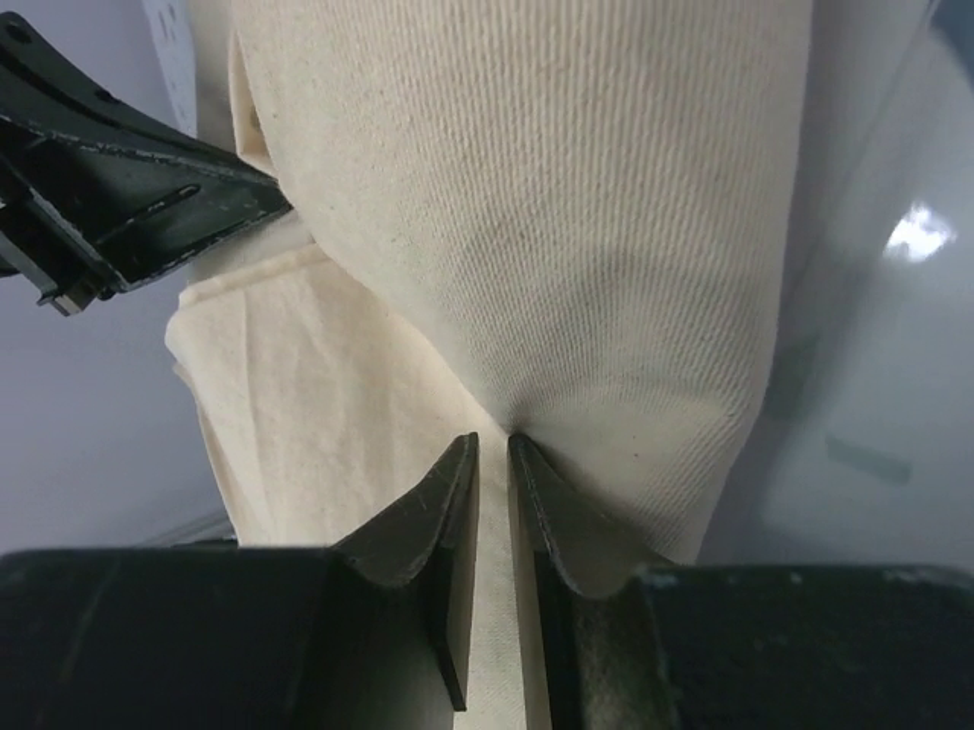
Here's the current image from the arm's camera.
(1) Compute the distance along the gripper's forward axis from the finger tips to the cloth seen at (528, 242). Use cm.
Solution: 0.5
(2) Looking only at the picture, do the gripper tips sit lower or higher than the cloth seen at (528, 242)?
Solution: lower
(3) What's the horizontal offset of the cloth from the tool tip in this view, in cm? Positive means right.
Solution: 0.7
